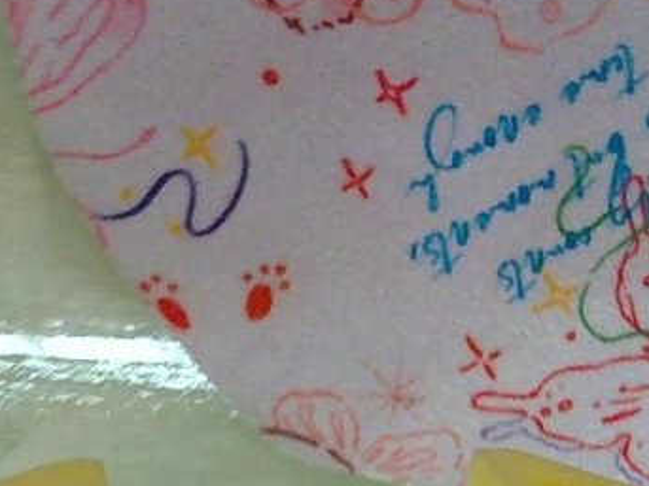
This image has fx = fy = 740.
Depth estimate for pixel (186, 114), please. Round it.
4 inches
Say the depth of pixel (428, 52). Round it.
4 inches
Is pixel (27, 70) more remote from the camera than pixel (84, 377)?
no
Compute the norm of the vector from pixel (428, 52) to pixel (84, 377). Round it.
3 inches
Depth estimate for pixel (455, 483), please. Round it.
5 inches
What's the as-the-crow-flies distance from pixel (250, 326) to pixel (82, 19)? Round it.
2 inches
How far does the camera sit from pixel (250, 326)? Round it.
4 inches
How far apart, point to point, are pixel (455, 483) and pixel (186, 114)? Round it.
3 inches
